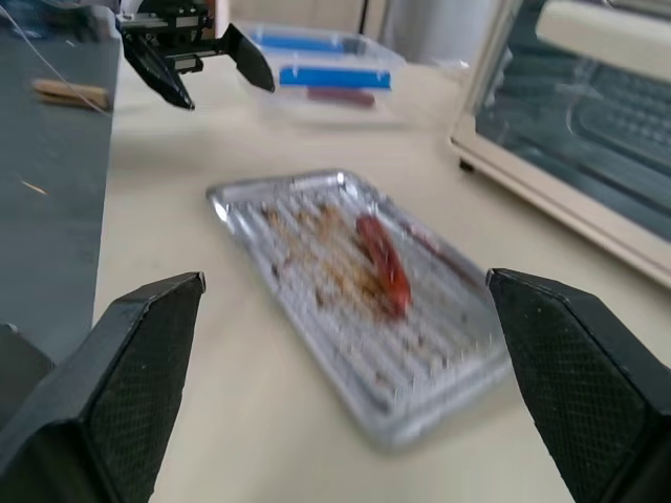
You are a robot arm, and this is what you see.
> Give me the depth of pixel (x=268, y=234).
around 0.300 metres
> From this vantage point, how far off is pixel (x=662, y=176)?
around 0.306 metres
> From where this photo was taken, how far away is pixel (x=472, y=84)?
around 0.411 metres
> If I'm looking through this camera, how far away is pixel (x=499, y=308)?
around 0.097 metres
> From this vantage point, how far off is pixel (x=505, y=275)?
around 0.093 metres
> Could you estimate how far pixel (x=424, y=454) is from the camera?
around 0.190 metres
> Tell me if pixel (x=440, y=439) is beyond 0.08 metres from the camera. (Y/N)
Y
